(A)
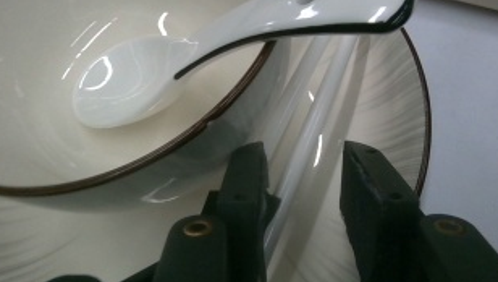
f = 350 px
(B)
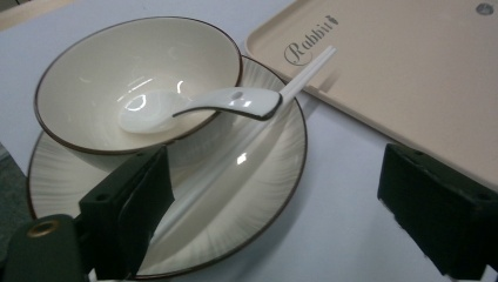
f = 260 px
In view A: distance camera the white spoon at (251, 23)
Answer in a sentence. Seen from the camera, the white spoon at (251, 23) lies at a depth of 3.3 inches.
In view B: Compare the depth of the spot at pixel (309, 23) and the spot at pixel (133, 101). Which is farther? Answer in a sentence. Of the spot at pixel (309, 23) and the spot at pixel (133, 101), the more distant from the viewpoint is the spot at pixel (309, 23).
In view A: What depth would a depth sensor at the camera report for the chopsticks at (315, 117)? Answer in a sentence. The camera's distance to the chopsticks at (315, 117) comes out to 5.8 inches.
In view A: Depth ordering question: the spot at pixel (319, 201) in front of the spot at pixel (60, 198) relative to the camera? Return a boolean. False
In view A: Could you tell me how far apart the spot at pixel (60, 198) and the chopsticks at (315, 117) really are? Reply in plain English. Straight-line distance, the spot at pixel (60, 198) to the chopsticks at (315, 117): 3.9 inches.
